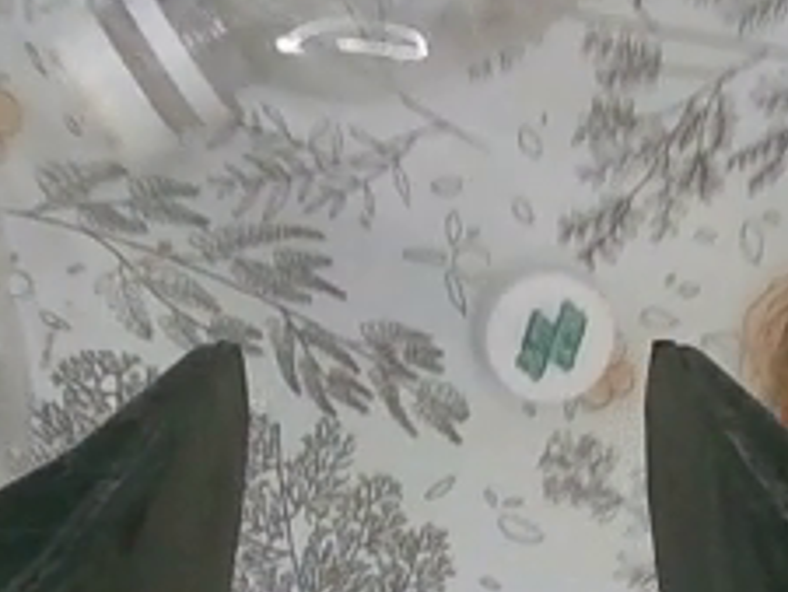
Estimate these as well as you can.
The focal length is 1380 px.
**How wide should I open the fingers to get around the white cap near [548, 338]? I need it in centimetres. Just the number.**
3.0

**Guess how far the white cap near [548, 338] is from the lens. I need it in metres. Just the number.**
0.298

